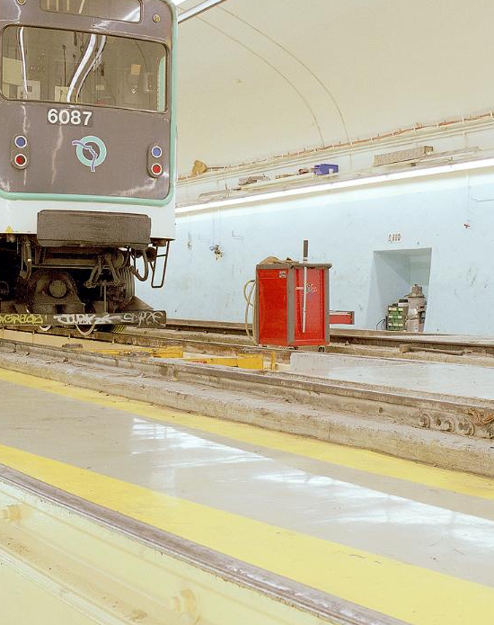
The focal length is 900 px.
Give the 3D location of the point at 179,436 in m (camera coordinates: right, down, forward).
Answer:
(-0.25, 0.46, 3.43)

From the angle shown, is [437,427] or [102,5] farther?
[102,5]

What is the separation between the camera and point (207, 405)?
3.99 meters

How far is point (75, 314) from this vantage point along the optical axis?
771 centimetres

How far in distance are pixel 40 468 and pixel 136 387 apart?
1.78 meters

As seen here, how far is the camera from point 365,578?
1713mm

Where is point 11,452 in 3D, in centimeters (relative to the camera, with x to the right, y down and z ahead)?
(-76, 45, 301)

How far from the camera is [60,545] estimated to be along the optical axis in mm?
2084

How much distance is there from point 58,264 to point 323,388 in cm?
393

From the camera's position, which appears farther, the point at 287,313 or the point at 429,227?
the point at 429,227

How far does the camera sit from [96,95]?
7194mm

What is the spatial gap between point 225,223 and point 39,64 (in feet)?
32.2

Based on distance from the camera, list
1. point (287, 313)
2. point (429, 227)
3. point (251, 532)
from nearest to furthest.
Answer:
point (251, 532)
point (287, 313)
point (429, 227)

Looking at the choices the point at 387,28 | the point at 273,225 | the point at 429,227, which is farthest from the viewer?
the point at 273,225

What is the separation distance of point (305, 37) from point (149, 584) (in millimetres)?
10626

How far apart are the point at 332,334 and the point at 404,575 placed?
7.83 meters

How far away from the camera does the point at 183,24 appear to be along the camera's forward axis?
40.4ft

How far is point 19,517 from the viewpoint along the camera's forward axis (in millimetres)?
2298

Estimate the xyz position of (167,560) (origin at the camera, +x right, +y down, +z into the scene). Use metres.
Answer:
(-0.14, 0.45, 1.69)

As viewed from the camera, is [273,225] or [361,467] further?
[273,225]

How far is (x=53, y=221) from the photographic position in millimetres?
6936

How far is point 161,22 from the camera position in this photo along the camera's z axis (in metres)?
7.47

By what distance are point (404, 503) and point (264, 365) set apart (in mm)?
3450
